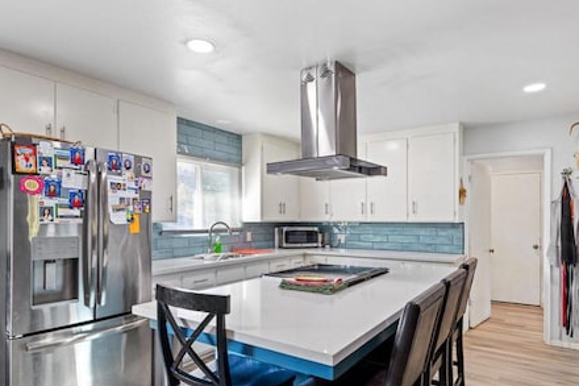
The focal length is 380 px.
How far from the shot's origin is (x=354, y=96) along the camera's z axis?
9.05 feet

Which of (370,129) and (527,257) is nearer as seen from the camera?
(370,129)

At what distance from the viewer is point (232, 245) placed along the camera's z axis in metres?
4.53

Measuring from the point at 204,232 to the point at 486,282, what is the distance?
3531mm

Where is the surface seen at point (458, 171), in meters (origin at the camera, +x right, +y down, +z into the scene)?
(1.87, -0.22, 4.07)

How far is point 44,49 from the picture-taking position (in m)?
2.50

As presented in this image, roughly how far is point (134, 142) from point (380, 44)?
2.11m

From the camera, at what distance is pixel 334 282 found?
2240 millimetres

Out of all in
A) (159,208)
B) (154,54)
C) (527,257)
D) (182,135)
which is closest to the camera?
(154,54)

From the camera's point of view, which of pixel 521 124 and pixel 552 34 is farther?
pixel 521 124

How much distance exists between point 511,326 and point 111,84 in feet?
16.3

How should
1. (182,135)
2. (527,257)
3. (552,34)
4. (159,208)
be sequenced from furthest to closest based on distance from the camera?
(527,257), (182,135), (159,208), (552,34)

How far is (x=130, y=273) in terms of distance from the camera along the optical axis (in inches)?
101

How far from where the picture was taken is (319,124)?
264cm

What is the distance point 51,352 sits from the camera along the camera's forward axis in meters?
2.17

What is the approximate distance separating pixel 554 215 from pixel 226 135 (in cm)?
369

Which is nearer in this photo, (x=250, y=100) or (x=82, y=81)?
(x=82, y=81)

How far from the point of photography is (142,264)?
2.64m

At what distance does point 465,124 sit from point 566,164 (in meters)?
1.09

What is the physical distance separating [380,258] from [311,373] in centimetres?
307

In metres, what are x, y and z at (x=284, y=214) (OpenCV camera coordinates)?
(-0.05, 0.29, 4.91)

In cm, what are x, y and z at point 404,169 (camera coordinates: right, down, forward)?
(137, -27, 440)

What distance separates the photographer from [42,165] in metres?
2.20
